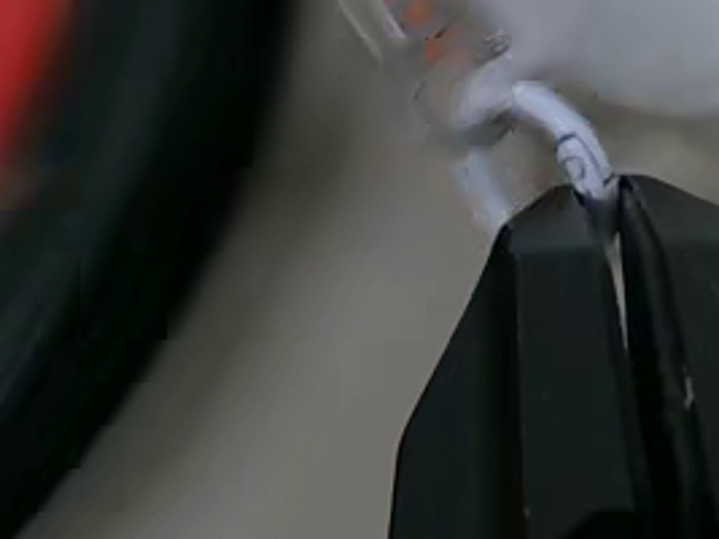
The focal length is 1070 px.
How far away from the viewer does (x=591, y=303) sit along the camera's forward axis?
7.4 centimetres

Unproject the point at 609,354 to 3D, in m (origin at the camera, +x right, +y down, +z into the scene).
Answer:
(0.017, 0.006, 0.070)

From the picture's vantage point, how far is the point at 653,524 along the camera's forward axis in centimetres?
6.9

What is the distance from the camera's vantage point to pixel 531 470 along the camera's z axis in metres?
0.06

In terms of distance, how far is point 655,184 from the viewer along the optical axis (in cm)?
8.8

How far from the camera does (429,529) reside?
0.07 meters

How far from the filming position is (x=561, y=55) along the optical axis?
4.09 inches

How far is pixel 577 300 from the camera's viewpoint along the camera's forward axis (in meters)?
0.07

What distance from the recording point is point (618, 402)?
0.07 meters

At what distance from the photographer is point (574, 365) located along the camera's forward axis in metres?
0.07
